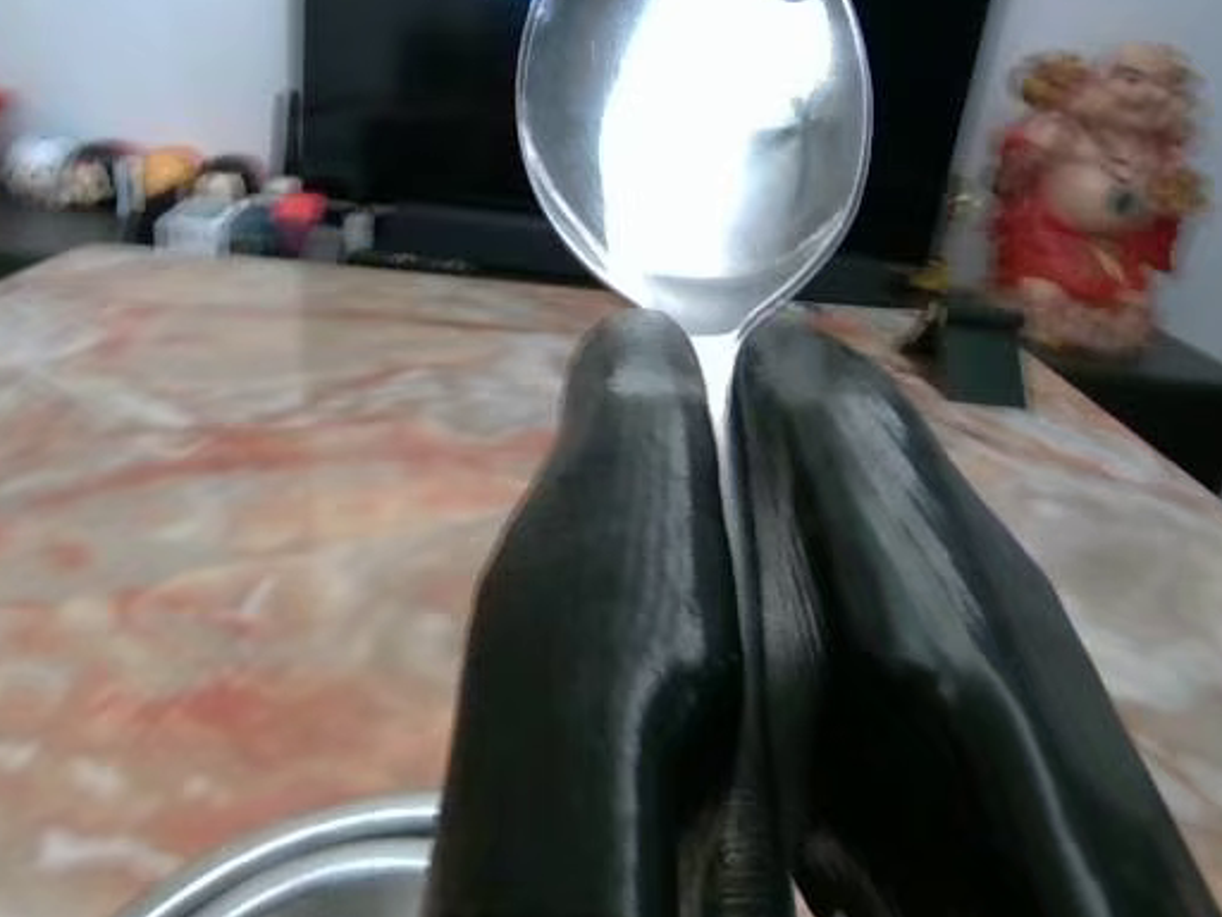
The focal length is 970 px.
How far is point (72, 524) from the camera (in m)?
0.440
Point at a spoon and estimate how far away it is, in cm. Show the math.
Position in the image: (698, 84)
Edge pixels: (574, 249), (862, 53)
Size in the image = √((862 − 574)² + (249 − 53)²) = 348 px
Real size ≈ 4.2 cm
Distance from the camera = focal length × real size ÷ size in the image = 970 × 4.2 ÷ 348 = 11.7 cm
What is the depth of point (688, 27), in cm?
11.4
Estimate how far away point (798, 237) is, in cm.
11.3
